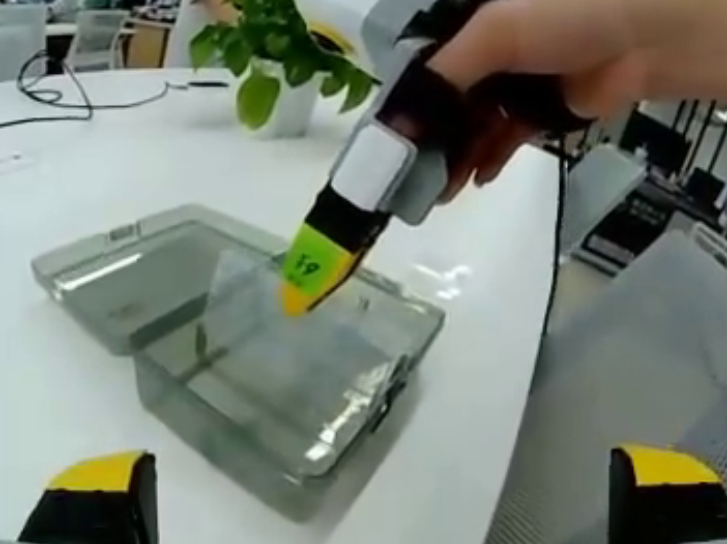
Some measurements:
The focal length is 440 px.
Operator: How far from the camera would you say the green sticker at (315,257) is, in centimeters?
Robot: Approximately 18.1 centimeters.
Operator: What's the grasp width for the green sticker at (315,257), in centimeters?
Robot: About 2.3 centimeters.
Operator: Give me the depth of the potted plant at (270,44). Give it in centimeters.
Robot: About 61.9 centimeters.
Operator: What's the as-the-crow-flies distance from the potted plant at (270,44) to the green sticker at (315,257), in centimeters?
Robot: It comes to 57.8 centimeters.
